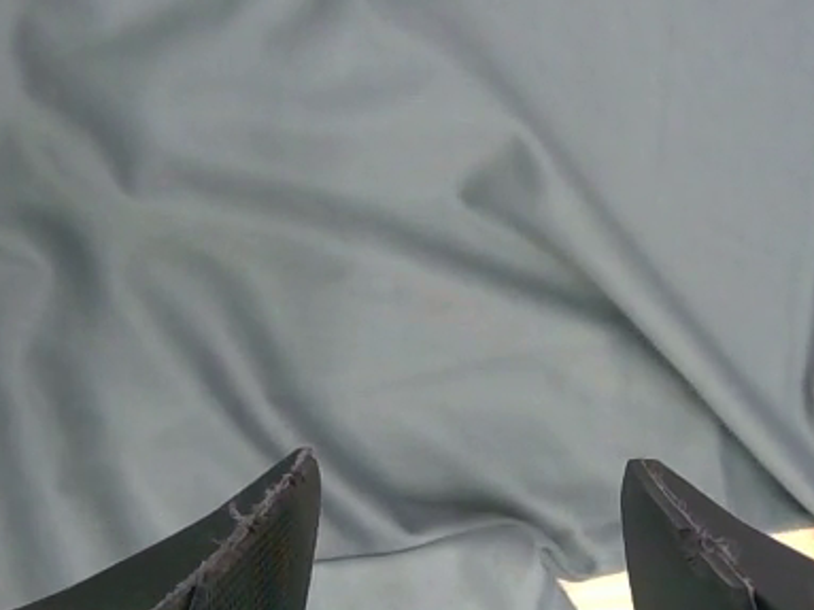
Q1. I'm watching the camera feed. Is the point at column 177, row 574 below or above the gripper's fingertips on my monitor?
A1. below

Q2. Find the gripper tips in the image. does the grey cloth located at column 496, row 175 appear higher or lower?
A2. higher

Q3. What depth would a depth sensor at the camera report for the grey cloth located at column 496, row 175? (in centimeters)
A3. roughly 30.3 cm

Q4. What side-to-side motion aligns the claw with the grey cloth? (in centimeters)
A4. right 0.5 cm

